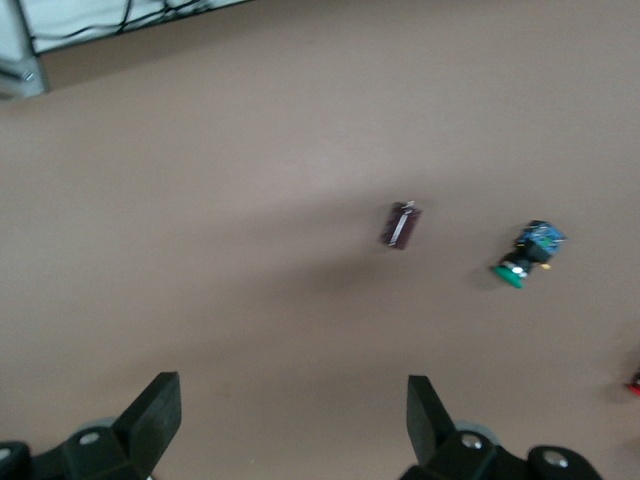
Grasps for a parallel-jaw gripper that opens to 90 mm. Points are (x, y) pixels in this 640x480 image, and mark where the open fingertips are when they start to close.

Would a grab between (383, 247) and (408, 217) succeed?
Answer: No

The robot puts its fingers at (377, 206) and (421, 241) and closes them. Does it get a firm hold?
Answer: Yes

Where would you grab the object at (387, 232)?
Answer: [[379, 216], [421, 233]]

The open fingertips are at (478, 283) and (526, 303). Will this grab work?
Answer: No

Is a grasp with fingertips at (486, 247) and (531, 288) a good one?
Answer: Yes

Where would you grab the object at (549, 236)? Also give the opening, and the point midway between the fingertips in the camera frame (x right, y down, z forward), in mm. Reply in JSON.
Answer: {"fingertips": [[498, 247], [546, 270]], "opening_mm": 64, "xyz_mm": [238, 20, 457]}

